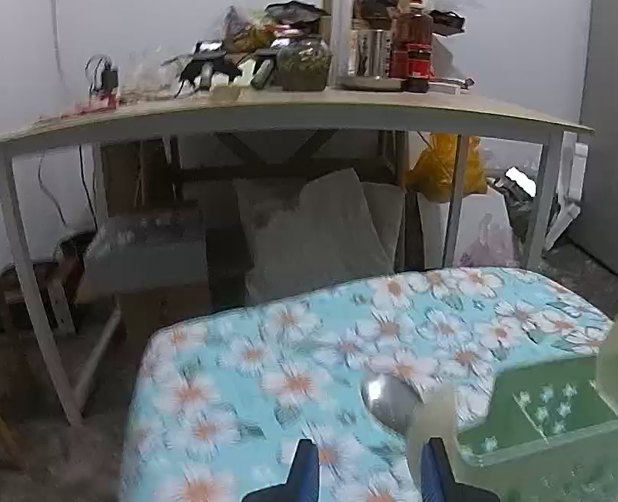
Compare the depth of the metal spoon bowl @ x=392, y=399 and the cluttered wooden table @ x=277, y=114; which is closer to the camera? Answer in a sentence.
The metal spoon bowl is in front.
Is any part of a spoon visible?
Yes, its metal bowl.
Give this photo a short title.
Floral table before a cluttered workbench
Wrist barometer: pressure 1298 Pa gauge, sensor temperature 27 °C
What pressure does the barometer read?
1298 Pa gauge
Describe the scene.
A table with a light blue floral cloth is in front, with a metal spoon and a pale green plastic container on it. Behind it, a long table against a white wall is cluttered with jars, bottles and other items. Boxes, pale sheeting and a yellow bag are stored in the space below and around it.
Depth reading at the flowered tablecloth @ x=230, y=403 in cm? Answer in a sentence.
I'd say 41.3 centimetres.
